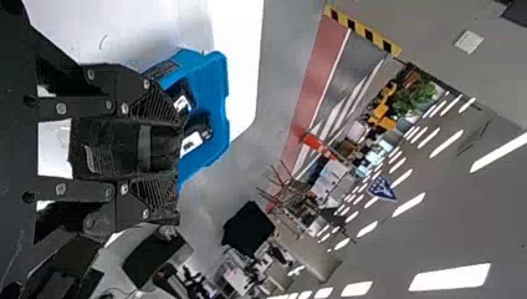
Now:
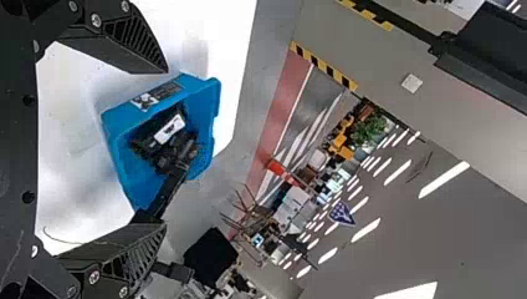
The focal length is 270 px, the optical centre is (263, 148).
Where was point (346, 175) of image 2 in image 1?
[387, 146]
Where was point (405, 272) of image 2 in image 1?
[452, 250]
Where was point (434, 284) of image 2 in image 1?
[486, 266]
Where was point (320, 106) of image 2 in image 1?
[358, 75]
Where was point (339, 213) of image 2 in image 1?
[379, 188]
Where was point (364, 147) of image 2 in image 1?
[408, 117]
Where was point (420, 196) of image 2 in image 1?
[472, 170]
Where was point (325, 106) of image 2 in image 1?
[364, 74]
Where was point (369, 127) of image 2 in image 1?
[414, 95]
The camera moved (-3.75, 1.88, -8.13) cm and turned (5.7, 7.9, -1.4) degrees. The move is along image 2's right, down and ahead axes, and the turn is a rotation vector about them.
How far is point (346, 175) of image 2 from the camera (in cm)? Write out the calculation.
Same point in image 1: (387, 146)
Lens distortion: small
Without the rotation = (387, 146) rotated by (-5.7, -7.9, 1.4) degrees = (344, 175)
Shift in x = 344 - 346 = -2 px, too small to triangulate
Depth by eye ≈ 1006.3 cm
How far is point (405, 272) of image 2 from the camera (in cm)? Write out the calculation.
Same point in image 1: (452, 250)
Lens distortion: small
Without the rotation = (452, 250) rotated by (-5.7, -7.9, 1.4) degrees = (405, 276)
Shift in y = 276 - 272 = 4 px, too small to triangulate
Depth by eye ≈ 382.4 cm
